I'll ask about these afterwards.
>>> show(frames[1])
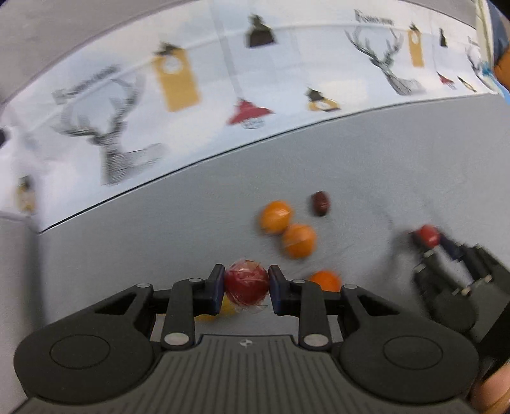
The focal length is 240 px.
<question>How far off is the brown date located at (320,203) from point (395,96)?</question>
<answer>34.8 centimeters</answer>
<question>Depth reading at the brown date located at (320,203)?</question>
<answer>27.7 centimeters</answer>
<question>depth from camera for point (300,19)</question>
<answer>32.9 centimeters</answer>
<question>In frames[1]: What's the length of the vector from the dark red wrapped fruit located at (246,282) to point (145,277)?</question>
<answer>19.3 centimeters</answer>
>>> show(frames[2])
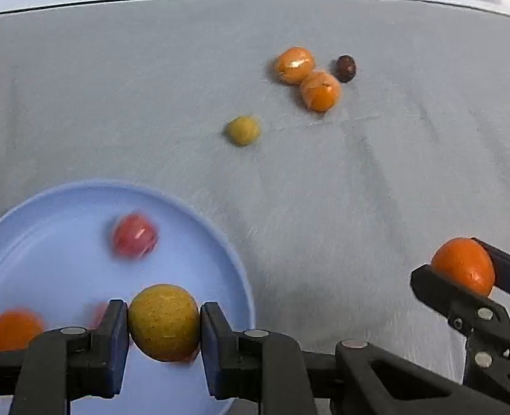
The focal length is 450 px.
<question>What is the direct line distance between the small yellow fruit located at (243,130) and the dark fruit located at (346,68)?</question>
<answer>15.1 centimeters</answer>
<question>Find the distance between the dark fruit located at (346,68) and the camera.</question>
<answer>44.9 centimeters</answer>
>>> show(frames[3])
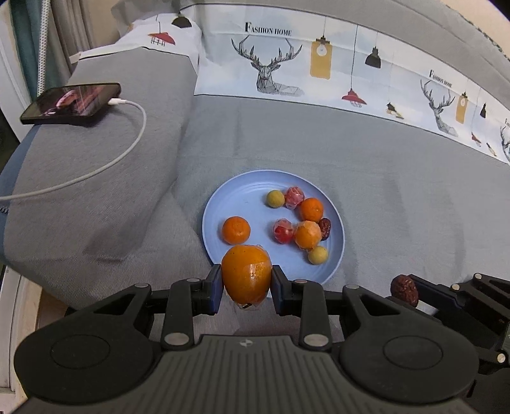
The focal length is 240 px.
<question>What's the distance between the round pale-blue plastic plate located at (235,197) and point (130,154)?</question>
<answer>16.9 centimeters</answer>
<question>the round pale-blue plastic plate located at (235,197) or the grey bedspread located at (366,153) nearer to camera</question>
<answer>the round pale-blue plastic plate</answer>
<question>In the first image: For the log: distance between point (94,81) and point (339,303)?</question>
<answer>45.5 centimeters</answer>
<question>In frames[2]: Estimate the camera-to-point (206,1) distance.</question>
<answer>47.8 centimeters</answer>
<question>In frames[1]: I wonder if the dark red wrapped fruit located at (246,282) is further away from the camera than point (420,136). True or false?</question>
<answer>false</answer>
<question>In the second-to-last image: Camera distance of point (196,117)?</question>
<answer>39.2 centimeters</answer>
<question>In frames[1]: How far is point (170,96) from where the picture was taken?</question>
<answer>36.2 centimeters</answer>
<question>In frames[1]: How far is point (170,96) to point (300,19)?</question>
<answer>28.4 centimeters</answer>
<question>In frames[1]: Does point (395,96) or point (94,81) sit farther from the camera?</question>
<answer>point (395,96)</answer>
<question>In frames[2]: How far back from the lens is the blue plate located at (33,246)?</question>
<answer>28.7 centimeters</answer>
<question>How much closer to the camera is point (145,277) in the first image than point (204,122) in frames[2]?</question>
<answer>12.3 centimeters</answer>
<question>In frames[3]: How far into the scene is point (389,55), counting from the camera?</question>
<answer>50.0 centimeters</answer>
